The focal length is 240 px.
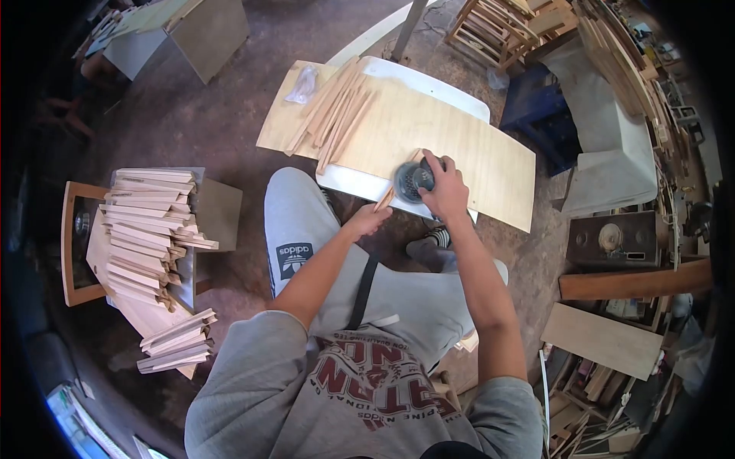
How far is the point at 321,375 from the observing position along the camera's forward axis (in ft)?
0.873

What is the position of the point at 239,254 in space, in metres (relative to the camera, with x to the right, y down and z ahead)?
(-0.595, 0.062, 0.953)

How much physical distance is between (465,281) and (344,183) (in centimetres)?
39.4

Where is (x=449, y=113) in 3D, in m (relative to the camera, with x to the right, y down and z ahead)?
(0.266, -0.423, 0.668)

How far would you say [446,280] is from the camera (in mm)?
564

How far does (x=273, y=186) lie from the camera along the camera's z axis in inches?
20.06

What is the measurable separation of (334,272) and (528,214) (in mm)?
725

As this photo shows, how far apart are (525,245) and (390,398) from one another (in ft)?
4.491

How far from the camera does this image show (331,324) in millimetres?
436

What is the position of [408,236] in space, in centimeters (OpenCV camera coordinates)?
(17.8, -1.8, 108.0)

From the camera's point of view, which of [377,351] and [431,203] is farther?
[431,203]

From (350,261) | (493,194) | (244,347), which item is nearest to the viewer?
(244,347)

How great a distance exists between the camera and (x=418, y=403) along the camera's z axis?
0.256 metres

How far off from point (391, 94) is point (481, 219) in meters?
0.837

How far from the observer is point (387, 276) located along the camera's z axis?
0.537m

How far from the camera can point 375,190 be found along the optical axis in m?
0.623

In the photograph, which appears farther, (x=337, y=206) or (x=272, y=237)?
(x=337, y=206)

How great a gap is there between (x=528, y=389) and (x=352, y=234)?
0.458m

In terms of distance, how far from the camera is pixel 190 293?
0.507 metres

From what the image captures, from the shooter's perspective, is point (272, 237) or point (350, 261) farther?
point (350, 261)

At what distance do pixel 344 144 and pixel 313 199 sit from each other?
0.623ft

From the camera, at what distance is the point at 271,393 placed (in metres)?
0.186

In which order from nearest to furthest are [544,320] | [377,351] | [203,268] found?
[377,351] → [203,268] → [544,320]
